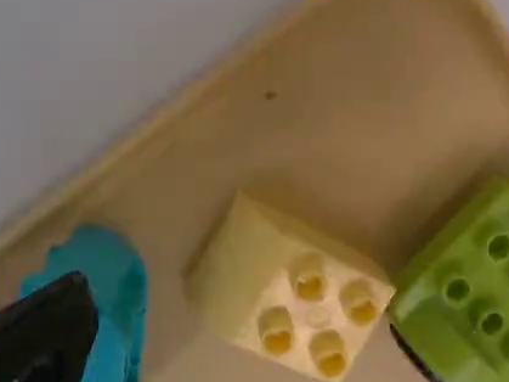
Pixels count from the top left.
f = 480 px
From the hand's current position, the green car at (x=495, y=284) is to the right.
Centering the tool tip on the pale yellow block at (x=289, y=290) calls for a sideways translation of 0.9 cm left.
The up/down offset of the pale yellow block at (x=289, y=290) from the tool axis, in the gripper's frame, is 2.1 cm down.
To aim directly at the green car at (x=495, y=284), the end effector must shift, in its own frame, down.
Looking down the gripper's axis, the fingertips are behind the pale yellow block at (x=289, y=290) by 2.3 cm.
